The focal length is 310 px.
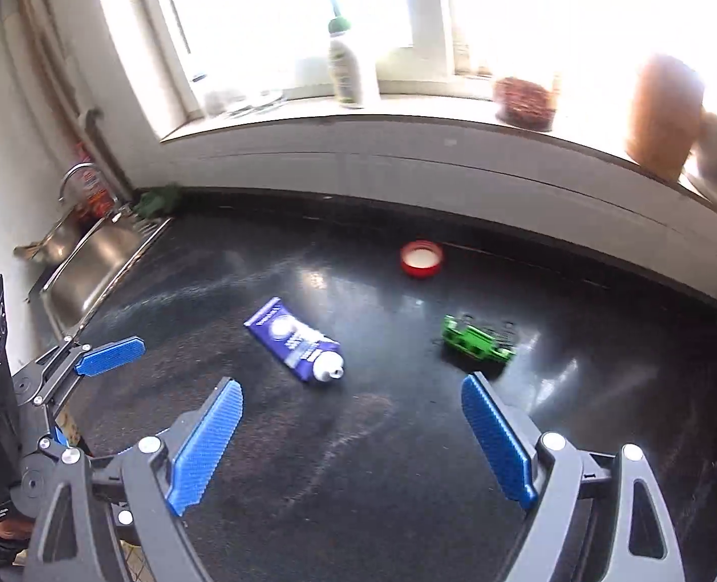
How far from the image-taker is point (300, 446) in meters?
0.274

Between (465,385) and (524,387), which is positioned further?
(524,387)

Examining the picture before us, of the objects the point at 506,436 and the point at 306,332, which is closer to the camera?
the point at 506,436

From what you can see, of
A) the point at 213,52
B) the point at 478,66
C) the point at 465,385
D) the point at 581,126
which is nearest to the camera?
the point at 465,385

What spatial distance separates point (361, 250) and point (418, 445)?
0.269 metres

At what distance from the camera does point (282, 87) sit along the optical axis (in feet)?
1.372

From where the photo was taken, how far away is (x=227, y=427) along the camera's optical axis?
9.5cm

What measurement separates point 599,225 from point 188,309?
575mm

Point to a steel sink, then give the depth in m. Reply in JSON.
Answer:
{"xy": [94, 259], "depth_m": 0.617}

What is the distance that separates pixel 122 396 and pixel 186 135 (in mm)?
481

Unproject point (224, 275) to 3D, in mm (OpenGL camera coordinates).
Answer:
(-208, 25, -450)

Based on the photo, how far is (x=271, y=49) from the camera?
1.207 feet

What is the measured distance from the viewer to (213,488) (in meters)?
0.250

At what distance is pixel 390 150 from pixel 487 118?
0.421ft

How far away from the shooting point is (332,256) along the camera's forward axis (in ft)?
1.418

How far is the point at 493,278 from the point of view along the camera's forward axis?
14.30 inches

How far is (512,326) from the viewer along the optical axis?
304 millimetres

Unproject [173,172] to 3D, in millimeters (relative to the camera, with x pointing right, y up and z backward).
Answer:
(-435, 283, -598)
